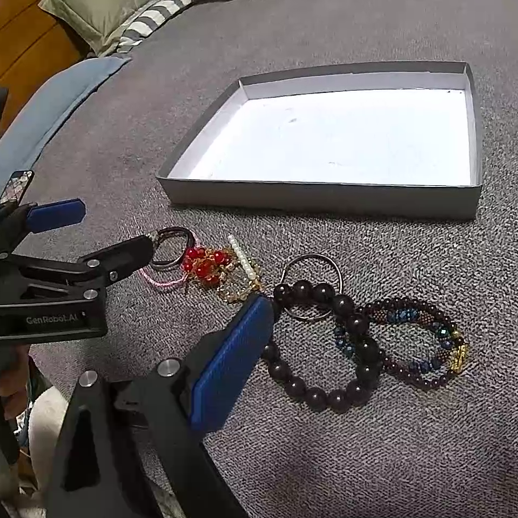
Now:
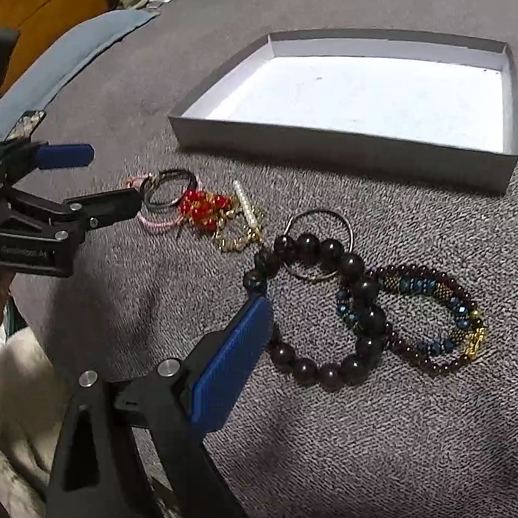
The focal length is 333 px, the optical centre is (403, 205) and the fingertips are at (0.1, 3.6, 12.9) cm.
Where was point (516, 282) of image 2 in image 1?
[490, 301]
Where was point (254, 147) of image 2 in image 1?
[241, 200]
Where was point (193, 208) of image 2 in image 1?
[195, 265]
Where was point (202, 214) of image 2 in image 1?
[205, 271]
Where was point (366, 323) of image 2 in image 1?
[362, 353]
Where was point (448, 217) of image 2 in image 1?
[423, 250]
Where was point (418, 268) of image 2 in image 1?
[401, 300]
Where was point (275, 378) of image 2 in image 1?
[291, 407]
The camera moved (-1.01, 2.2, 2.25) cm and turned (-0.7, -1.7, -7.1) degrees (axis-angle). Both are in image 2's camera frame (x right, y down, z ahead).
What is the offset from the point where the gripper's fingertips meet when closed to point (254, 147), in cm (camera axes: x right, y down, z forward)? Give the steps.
Same point in image 1: (241, 200)
Lens distortion: too large to triangulate
Estimated depth ~ 23.4 cm
Right of the camera ~ -11.4 cm
Down from the camera ~ -4.4 cm
Offset = (right, down, depth) - fingertips = (-11.4, -4.4, 23.4) - (0.1, 3.6, 12.9) = (-11.5, -8.0, 10.5) cm
If I closed now, would that point be between the fingertips? no
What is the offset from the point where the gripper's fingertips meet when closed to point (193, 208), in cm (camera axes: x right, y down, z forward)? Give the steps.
Same point in image 1: (195, 265)
Lens distortion: too large to triangulate
Estimated depth ~ 19.7 cm
Right of the camera ~ -14.5 cm
Down from the camera ~ 0.2 cm
Offset = (right, down, depth) - fingertips = (-14.5, 0.2, 19.7) - (0.1, 3.6, 12.9) = (-14.6, -3.4, 6.8) cm
If I closed now, would that point be between the fingertips? no
